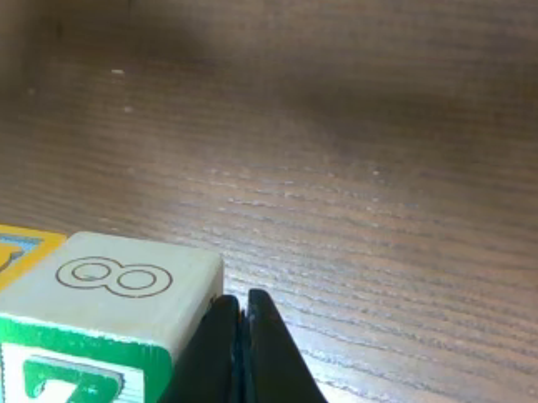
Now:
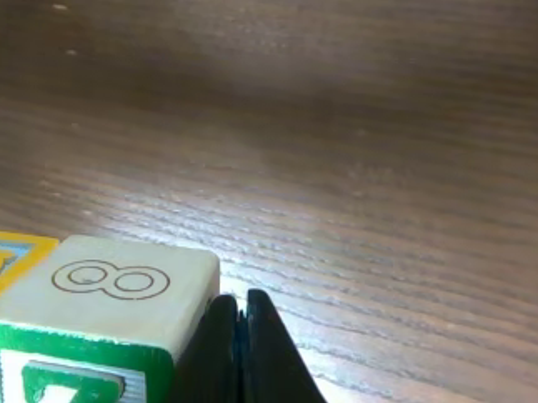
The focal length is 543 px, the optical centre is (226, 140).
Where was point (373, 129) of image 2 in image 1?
[385, 169]
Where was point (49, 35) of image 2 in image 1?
[108, 95]
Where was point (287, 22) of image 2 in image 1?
[308, 80]
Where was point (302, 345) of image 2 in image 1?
[327, 358]
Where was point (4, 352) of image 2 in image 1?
moved
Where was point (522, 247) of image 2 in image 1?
[520, 271]
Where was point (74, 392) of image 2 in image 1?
moved
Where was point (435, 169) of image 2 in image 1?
[440, 203]
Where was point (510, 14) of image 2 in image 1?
[500, 69]
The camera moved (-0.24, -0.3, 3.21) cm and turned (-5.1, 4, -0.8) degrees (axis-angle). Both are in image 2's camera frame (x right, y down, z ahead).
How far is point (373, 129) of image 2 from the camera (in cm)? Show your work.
Same point in image 1: (385, 169)
Lens distortion: small
Corrected for the turn = (385, 169) rotated by (5.1, -4, 0.8) degrees = (344, 122)
Disparity in x = 344 − 373 = -29 px
Pixels from centre = 344 − 226 = 118 px
Depth = (focal length × move right − pixels from centre × move ahead) ÷ disparity = (543 × (-0.24) − 118 × 3.21) ÷ (-29) = (-130.32 − 378.78) ÷ (-29) = -509.1 ÷ (-29) = 17.6 cm
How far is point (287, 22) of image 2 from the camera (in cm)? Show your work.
Same point in image 1: (308, 80)
Lens distortion: small
Corrected for the turn = (308, 80) rotated by (5.1, -4, 0.8) degrees = (272, 32)
Disparity in x = 272 − 287 = -15 px
Pixels from centre = 272 − 226 = 46 px
Depth = (focal length × move right − pixels from centre × move ahead) ÷ disparity = (543 × (-0.24) − 46 × 3.21) ÷ (-15) = (-130.32 − 147.66) ÷ (-15) = -277.98 ÷ (-15) = 18.5 cm
